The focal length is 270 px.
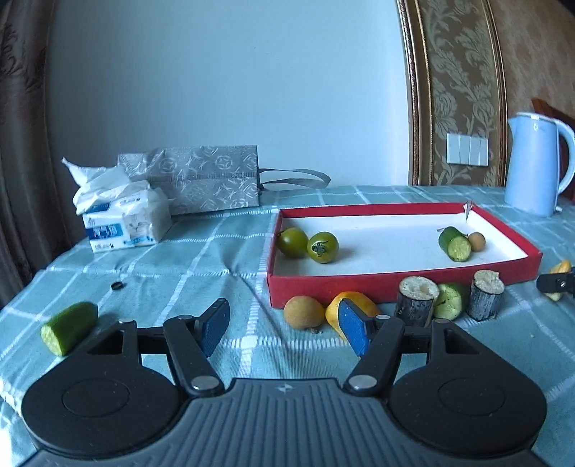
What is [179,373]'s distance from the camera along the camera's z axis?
0.062 m

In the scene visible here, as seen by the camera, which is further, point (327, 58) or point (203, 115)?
point (203, 115)

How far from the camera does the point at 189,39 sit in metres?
0.607

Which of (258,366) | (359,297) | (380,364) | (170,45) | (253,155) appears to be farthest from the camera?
(170,45)

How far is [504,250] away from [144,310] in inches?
17.45

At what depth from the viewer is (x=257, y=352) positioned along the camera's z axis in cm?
18.4

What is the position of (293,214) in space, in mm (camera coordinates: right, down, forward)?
(12, -36, 393)

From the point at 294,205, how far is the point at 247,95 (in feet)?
1.333

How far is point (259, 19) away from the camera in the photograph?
58.7cm

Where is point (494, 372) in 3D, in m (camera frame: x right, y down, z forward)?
(0.060, 0.038, 0.052)

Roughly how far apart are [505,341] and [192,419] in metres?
0.234

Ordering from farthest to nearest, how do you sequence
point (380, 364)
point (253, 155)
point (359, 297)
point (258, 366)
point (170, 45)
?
point (170, 45)
point (253, 155)
point (359, 297)
point (258, 366)
point (380, 364)

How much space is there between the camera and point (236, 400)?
0.054 metres

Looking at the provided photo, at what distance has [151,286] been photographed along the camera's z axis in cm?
27.3

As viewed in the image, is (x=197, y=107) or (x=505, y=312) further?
(x=197, y=107)

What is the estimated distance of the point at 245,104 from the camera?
69.4cm

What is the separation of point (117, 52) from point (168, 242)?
76.1 centimetres

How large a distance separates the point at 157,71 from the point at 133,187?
0.540 metres

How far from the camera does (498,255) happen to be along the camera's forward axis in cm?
27.2

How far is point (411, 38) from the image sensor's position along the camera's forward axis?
521 mm

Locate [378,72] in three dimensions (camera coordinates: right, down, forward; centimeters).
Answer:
(27.5, -48.9, 64.0)

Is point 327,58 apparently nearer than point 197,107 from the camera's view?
Yes

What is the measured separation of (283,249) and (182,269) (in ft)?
0.405
